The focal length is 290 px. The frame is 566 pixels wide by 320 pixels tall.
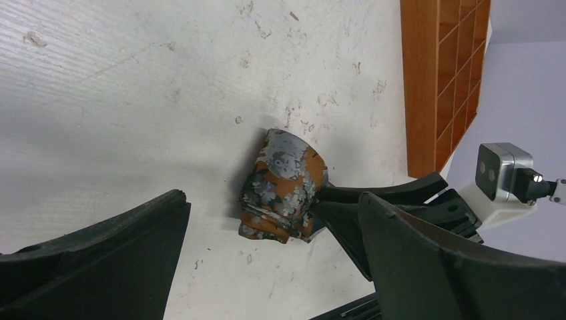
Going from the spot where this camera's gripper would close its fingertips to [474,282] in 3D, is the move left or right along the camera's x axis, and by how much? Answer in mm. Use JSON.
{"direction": "right", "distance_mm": 44}

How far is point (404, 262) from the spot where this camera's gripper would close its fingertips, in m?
0.074

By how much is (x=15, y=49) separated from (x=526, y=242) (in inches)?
37.54

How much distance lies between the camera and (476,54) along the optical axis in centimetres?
57.0

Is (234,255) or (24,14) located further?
(234,255)

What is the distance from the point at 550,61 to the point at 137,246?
1.018 metres

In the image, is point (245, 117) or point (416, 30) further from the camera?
point (416, 30)

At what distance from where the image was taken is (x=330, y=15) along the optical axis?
29.7 centimetres

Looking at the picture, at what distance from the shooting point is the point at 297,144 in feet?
0.814

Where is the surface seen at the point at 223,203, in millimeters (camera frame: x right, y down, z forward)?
(-51, 35, 256)

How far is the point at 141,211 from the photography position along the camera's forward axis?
108 mm

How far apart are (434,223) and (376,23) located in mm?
263

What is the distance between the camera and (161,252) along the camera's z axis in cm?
11.6

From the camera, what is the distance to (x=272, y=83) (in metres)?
0.264

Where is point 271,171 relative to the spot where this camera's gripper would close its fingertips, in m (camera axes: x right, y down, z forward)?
(-0.003, -0.011, 0.086)

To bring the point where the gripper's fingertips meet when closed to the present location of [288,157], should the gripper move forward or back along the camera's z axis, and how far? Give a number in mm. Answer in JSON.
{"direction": "forward", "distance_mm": 92}

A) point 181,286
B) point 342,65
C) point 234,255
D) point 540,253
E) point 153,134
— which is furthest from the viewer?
point 540,253

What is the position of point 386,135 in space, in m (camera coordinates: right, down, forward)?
(0.166, -0.044, 0.457)

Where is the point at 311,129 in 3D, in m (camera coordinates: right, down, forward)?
(0.033, -0.038, 0.320)

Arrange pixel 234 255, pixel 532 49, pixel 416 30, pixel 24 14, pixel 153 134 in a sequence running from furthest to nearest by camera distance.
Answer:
pixel 532 49
pixel 416 30
pixel 234 255
pixel 153 134
pixel 24 14

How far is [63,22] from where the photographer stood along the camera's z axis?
0.494ft

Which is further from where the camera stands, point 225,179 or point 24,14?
point 225,179

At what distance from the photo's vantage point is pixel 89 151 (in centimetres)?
17.3

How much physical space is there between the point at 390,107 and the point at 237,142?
11.42 inches

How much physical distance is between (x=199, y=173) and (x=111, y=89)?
0.087 meters

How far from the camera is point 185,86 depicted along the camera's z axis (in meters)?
0.206

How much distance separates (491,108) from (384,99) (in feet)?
1.880
